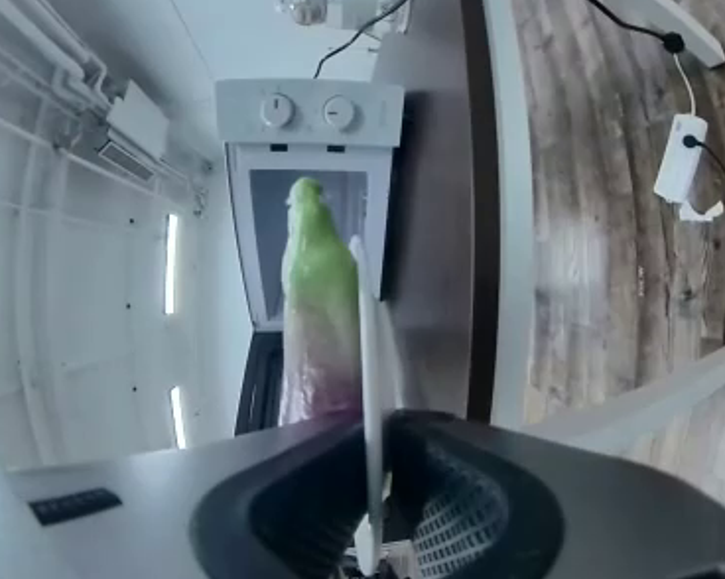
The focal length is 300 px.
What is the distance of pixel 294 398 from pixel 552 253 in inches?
48.25

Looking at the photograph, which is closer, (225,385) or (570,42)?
(570,42)

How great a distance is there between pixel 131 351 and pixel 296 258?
4.294 m

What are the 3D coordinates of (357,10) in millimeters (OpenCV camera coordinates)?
(-14, -401, 325)

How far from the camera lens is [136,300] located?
3295mm

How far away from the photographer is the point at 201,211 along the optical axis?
4297 millimetres

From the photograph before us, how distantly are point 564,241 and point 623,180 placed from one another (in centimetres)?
33.1

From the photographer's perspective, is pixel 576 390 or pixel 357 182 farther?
pixel 576 390

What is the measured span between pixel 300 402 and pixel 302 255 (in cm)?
5.5

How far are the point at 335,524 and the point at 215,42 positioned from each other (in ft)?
9.750

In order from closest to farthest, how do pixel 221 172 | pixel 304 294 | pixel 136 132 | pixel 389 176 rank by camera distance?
pixel 304 294, pixel 389 176, pixel 136 132, pixel 221 172

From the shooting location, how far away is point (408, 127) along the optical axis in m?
0.357

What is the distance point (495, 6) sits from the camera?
7.63 inches

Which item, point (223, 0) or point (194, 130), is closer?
point (223, 0)

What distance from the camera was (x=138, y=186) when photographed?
2.727 m

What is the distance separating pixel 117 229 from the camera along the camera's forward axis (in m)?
2.884

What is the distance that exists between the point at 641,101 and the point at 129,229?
14.674 feet

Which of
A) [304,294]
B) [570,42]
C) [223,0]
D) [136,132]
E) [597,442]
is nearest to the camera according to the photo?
[304,294]

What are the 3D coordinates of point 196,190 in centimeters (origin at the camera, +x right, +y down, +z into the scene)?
(-258.4, -147.9, 412.9)

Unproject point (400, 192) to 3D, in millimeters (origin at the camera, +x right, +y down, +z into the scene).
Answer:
(54, -139, 406)

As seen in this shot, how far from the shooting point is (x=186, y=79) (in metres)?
2.294

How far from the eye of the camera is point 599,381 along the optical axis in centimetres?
81.1

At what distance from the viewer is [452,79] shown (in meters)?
0.221
